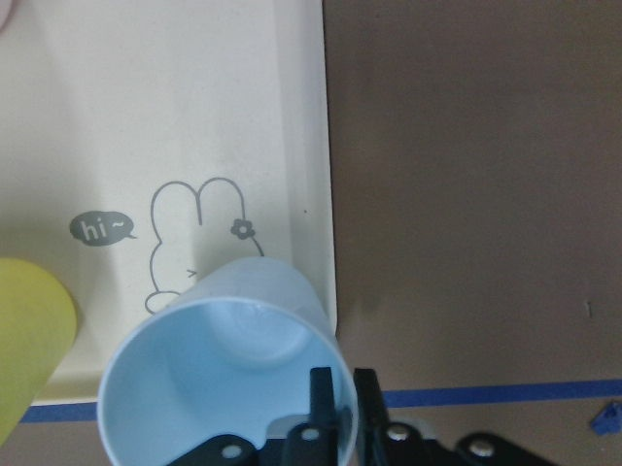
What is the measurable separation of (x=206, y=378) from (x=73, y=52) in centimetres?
14.9

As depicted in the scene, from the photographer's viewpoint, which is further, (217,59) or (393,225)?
(393,225)

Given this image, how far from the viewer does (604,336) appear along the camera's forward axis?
22.6 cm

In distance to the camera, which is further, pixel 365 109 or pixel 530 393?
pixel 530 393

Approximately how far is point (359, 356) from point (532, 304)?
8.9cm

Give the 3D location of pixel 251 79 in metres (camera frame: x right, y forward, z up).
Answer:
(-0.026, 0.191, 0.066)

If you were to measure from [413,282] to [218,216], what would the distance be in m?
0.097

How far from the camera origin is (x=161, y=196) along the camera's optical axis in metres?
0.201

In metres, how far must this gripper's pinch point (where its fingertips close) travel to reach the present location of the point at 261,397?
0.057

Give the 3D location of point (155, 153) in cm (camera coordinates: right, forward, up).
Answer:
(-6.9, 19.7, 3.6)

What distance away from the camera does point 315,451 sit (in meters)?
0.106

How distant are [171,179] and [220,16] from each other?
7.1 cm

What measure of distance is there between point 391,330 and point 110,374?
0.426ft

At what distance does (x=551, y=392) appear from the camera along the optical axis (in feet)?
0.763

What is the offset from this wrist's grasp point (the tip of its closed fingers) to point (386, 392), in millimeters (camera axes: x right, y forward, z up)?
(25, 69, -23)

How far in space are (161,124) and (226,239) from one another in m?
0.057

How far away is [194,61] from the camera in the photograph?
18.9 centimetres

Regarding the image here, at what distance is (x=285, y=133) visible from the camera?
0.644 ft

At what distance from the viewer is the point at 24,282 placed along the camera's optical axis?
18.4cm

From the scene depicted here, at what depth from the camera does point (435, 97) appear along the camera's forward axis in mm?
197

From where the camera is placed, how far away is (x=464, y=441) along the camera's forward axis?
110 millimetres

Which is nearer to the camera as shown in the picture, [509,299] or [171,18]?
[171,18]

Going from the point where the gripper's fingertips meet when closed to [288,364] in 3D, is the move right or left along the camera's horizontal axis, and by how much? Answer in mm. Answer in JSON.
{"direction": "left", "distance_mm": 24}

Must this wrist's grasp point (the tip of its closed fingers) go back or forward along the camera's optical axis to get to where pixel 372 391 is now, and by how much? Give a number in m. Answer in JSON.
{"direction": "back", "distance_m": 0.021}

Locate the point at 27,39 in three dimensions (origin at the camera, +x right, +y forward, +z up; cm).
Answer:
(-11.7, 18.4, 8.1)
